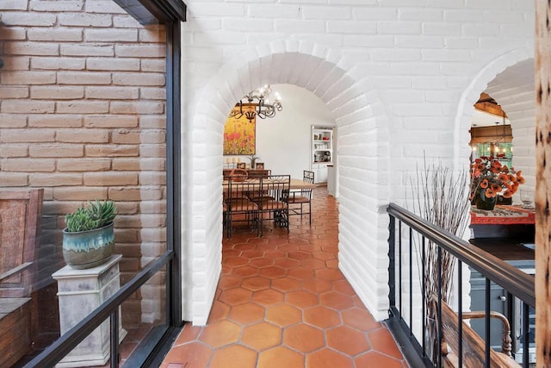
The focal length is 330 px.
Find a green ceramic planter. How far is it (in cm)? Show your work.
Pixel: (88, 246)
Edge pixels: (63, 255), (114, 238)
Span in pixels = √((114 - 63)² + (255 - 238)²) = 54 px
True span ≈ 33.9 cm
Depth = focal length × true span / span in pixels = 330 × 33.9 / 54 = 207.2 cm
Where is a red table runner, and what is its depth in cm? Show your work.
Pixel: (503, 215)
Edge pixels: (471, 215), (535, 215)
Span in pixels = 535 - 471 = 64 px
True span ≈ 59.6 cm
Depth = focal length × true span / span in pixels = 330 × 59.6 / 64 = 307.3 cm
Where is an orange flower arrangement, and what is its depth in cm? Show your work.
Pixel: (493, 178)
Edge pixels: (471, 175), (523, 183)
Span in pixels = √((523 - 471)² + (183 - 175)²) = 53 px
True span ≈ 50.3 cm
Depth = focal length × true span / span in pixels = 330 × 50.3 / 53 = 313.2 cm
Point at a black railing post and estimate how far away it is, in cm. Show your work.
Pixel: (424, 296)
Edge pixels: (424, 236), (424, 356)
Span in pixels = 356 - 236 = 120 px
True span ≈ 77.9 cm
Depth = focal length × true span / span in pixels = 330 × 77.9 / 120 = 214.2 cm
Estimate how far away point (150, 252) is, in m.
2.457
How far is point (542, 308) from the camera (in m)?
1.038
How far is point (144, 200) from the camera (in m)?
2.464
